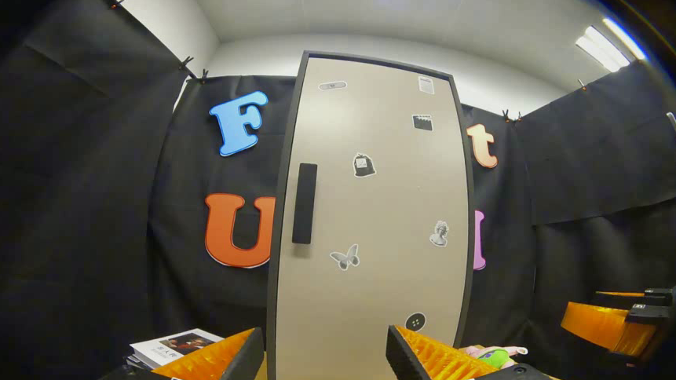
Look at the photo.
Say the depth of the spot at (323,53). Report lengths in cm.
53.6 cm
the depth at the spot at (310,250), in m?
0.412 m
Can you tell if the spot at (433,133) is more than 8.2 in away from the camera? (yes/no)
yes
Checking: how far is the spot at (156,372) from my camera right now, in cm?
5.9 cm
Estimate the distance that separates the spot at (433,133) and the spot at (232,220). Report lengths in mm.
724 mm
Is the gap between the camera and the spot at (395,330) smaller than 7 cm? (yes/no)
no
